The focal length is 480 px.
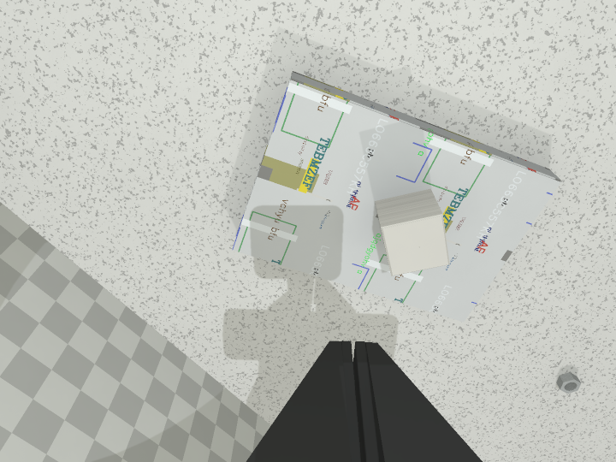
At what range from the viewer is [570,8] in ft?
0.938

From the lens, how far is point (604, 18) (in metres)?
0.288

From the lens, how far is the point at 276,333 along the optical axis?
0.417 metres

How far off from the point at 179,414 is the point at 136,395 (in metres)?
0.085

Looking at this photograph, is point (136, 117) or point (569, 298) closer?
point (136, 117)

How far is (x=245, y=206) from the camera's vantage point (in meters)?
0.356

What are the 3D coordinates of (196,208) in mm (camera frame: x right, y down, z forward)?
(-82, -17, 357)

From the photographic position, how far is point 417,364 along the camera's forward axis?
0.433m

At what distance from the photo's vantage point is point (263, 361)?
43.4 centimetres

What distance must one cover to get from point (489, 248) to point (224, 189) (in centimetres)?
19.5

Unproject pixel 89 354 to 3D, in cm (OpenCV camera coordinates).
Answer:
(-31.6, 17.9, 70.2)

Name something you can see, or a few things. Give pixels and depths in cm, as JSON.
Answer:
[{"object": "cube", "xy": [412, 232], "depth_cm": 29.7}, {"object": "nut", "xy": [568, 382], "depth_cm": 42.9}, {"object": "book", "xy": [371, 162], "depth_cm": 31.5}]

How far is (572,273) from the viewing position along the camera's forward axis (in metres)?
0.380

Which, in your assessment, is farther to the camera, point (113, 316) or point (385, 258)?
point (113, 316)

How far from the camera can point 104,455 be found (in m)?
0.636

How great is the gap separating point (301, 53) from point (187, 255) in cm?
17.5

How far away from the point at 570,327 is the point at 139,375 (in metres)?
0.614

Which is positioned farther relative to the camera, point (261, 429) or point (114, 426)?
point (261, 429)
